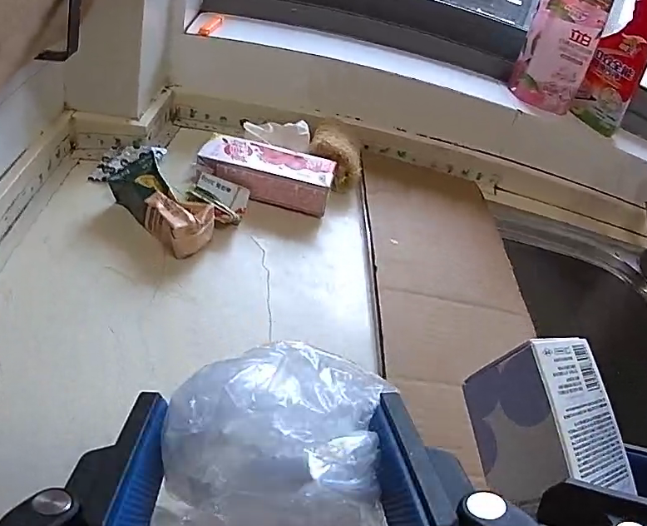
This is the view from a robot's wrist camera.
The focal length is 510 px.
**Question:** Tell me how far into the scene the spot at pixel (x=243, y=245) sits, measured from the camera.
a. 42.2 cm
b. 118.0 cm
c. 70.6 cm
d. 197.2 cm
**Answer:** a.

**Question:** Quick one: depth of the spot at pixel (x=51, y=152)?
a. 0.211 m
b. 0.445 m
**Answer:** b.

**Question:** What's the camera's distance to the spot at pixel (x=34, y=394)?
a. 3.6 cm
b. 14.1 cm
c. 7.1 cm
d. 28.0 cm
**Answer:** d.

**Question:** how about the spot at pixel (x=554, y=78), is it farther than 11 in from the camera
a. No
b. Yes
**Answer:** b.

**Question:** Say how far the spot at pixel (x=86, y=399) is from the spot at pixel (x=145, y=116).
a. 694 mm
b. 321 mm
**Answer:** b.

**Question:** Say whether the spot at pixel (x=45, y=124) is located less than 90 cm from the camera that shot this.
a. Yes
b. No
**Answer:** a.

